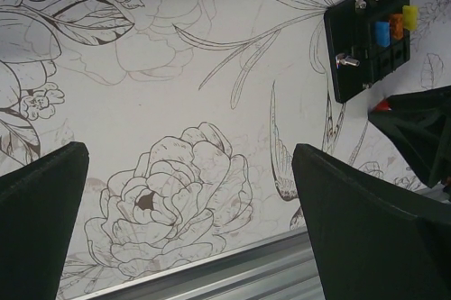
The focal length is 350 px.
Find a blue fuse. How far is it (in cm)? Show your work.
Pixel: (382, 27)
Edges: (382, 22), (382, 46)
Size in pixels = 46 − 22 = 24 px
Real size ≈ 1.8 cm
Distance = focal length × real size ÷ size in pixels = 350 × 1.8 ÷ 24 = 26.2 cm
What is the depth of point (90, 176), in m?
0.229
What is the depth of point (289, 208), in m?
0.333
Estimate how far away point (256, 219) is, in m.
0.318
